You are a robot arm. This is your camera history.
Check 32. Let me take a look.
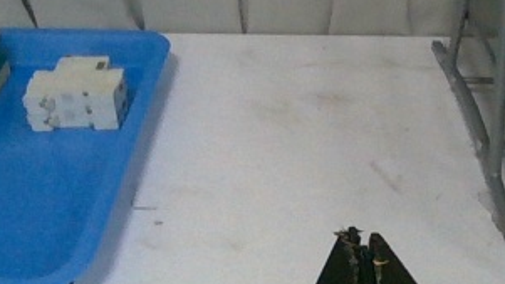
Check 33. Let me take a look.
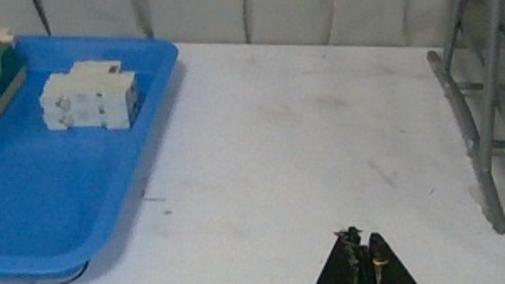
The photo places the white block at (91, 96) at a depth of 59 cm.
